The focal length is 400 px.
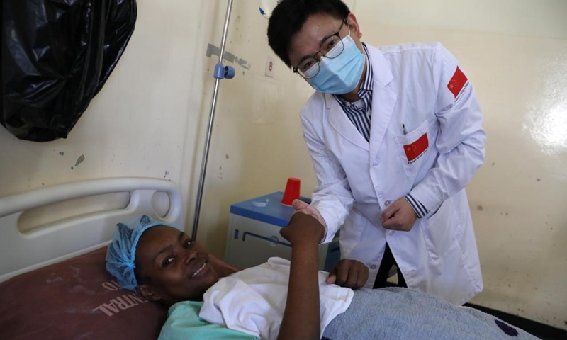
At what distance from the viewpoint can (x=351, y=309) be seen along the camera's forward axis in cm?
107

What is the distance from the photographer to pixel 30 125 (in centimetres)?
95

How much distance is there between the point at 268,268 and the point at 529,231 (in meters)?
2.18

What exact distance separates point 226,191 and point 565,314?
236 cm

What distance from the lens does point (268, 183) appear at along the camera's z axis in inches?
109

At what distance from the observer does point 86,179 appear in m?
1.33

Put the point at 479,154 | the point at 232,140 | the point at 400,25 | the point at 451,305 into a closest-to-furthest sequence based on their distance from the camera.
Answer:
the point at 451,305, the point at 479,154, the point at 232,140, the point at 400,25

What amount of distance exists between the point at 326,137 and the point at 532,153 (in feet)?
6.12

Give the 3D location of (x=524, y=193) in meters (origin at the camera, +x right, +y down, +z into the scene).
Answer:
(1.61, 0.16, 2.66)

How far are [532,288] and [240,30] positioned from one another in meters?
2.51

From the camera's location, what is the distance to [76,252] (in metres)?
1.29

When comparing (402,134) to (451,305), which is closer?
(451,305)

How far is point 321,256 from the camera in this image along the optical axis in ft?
5.97

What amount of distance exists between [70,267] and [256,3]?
5.48 feet

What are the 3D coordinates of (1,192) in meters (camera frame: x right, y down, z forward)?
(-0.77, 0.06, 1.09)

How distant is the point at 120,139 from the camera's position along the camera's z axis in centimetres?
144

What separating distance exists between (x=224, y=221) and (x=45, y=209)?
1.10 metres

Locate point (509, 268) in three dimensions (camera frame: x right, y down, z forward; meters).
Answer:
(1.54, 0.68, 2.73)

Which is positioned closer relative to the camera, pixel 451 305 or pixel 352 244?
pixel 451 305

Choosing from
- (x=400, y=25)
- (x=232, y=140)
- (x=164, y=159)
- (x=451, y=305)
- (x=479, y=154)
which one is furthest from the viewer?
(x=400, y=25)

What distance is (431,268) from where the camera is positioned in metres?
1.48

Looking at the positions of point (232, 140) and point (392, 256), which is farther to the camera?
point (232, 140)

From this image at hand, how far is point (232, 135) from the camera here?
7.16 ft
